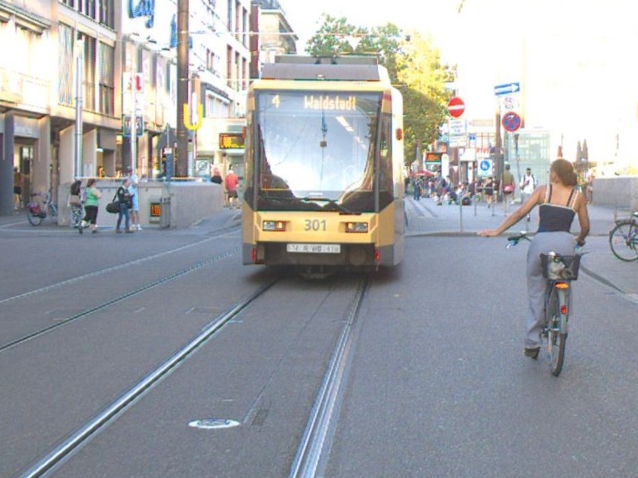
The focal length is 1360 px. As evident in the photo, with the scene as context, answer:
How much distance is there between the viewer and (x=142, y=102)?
71.2 m

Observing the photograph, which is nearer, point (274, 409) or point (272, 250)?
point (274, 409)

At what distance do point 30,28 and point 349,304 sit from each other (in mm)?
40526

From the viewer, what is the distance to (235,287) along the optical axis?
66.7 ft

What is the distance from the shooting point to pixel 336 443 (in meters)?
8.23

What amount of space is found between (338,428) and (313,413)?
26.7 inches

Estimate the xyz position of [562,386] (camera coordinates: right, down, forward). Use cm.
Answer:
(188, 108, 1037)

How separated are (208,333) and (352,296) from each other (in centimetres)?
470

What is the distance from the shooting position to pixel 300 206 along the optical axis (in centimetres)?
1980

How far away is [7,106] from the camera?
5148 centimetres

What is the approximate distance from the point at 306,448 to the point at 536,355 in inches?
135

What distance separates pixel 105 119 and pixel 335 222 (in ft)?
161

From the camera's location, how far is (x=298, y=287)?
802 inches

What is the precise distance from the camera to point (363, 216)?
19.7 meters

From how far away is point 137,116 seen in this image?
7117 centimetres

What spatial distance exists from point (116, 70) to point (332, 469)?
64.8 meters

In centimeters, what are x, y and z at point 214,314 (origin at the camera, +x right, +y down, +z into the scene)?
(-121, 85, 1620)

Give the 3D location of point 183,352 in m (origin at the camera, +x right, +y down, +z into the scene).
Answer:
(-1.23, 1.00, 12.77)

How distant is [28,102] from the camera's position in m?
54.3
